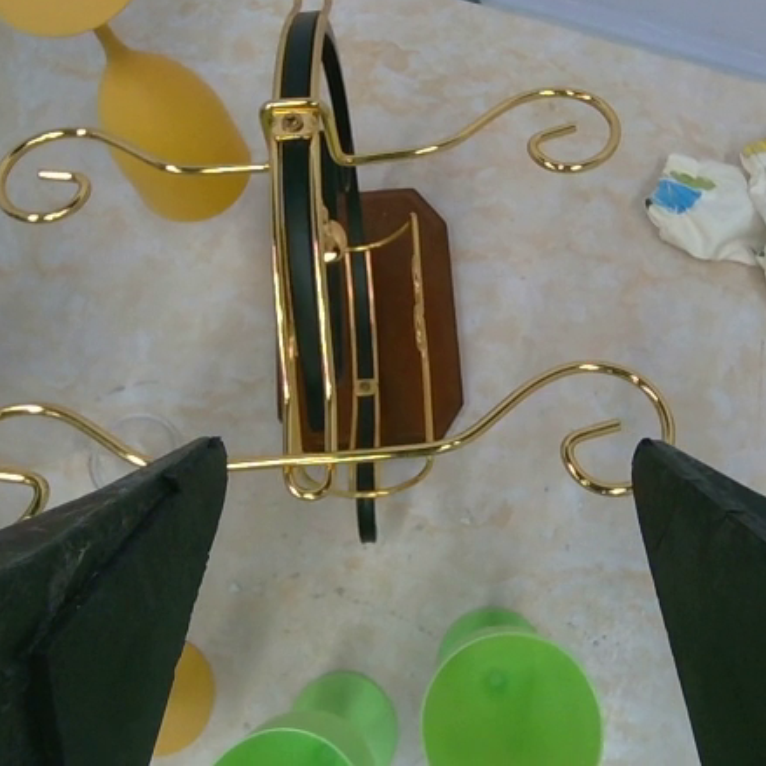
the green cup at pixel (510, 700) distance (gripper tips) - 8.9 inches
